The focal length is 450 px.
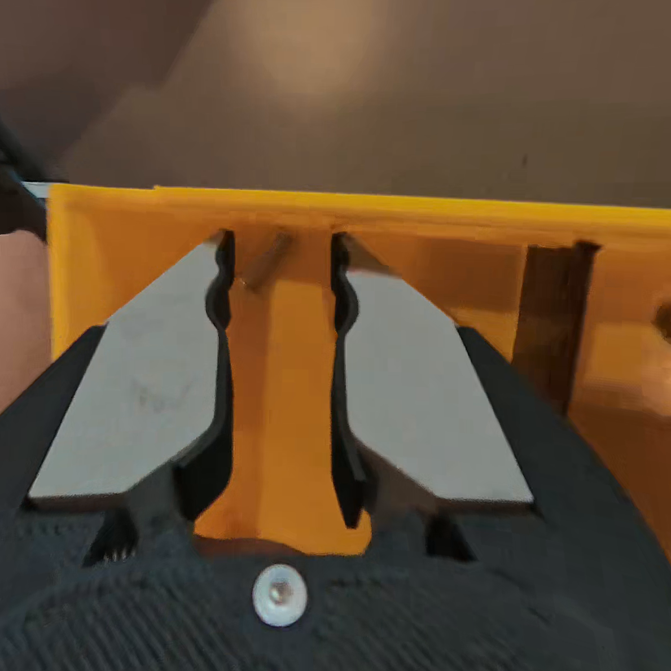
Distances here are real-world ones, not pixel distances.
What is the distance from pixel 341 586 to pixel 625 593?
3.4cm

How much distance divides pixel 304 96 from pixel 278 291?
0.092 m

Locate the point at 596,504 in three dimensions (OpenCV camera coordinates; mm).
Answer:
(35, 22, 70)

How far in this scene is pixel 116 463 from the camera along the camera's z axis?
68 mm

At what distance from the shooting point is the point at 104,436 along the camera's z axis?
2.78 inches

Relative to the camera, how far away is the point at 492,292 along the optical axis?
0.651ft

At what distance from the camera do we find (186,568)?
0.054m

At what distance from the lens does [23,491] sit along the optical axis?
63mm

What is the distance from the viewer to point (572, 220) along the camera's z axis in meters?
0.095

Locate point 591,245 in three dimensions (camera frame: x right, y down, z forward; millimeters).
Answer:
(74, -28, 141)

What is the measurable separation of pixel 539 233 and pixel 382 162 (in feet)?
0.319

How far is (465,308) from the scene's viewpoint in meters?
0.203

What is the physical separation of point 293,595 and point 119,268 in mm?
122

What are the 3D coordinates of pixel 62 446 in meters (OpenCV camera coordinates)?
(-0.042, 0.017, 0.068)

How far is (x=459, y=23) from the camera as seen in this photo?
17.4cm

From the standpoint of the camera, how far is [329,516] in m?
0.251
